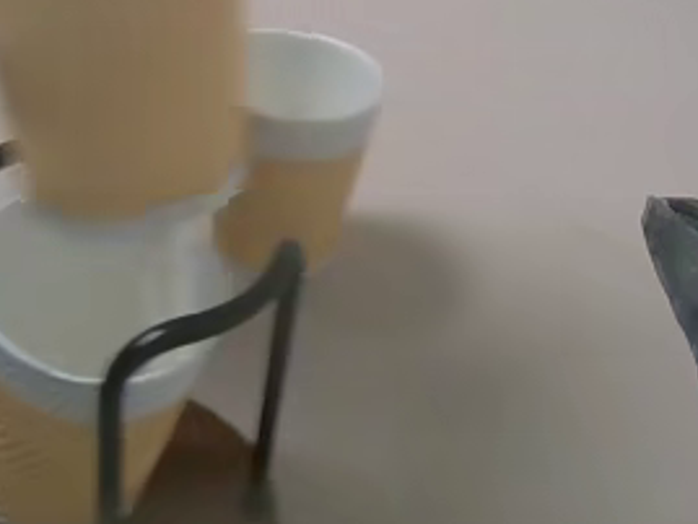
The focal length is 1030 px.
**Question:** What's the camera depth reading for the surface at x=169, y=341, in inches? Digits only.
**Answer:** 8.4

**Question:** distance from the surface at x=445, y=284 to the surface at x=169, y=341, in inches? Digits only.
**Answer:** 9.4

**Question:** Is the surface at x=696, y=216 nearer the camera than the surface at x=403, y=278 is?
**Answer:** yes

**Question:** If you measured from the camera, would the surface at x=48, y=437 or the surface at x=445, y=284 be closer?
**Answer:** surface at x=48, y=437

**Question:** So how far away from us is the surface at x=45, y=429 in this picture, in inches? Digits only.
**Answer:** 9.7

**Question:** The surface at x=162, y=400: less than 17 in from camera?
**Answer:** yes

